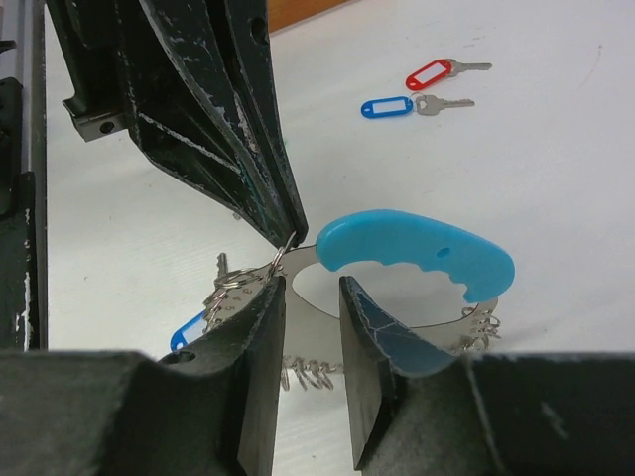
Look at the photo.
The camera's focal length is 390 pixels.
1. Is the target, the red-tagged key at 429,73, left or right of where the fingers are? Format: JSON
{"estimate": "right"}
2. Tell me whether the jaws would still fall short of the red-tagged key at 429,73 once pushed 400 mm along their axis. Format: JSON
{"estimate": false}
